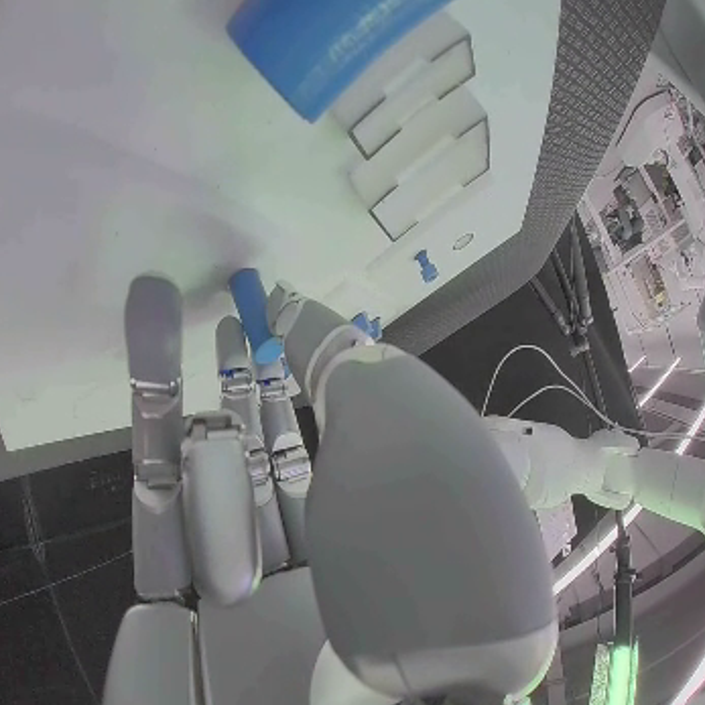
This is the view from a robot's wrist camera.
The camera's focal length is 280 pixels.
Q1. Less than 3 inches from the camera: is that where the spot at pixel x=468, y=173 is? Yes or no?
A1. no

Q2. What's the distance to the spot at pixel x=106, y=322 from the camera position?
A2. ~4.3 inches

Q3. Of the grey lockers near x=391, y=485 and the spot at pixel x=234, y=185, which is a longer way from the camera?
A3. no grey lockers visible

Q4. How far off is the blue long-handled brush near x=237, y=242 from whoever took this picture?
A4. blue long-handled brush not visible

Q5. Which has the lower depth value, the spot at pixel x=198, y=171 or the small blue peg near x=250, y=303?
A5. the spot at pixel x=198, y=171

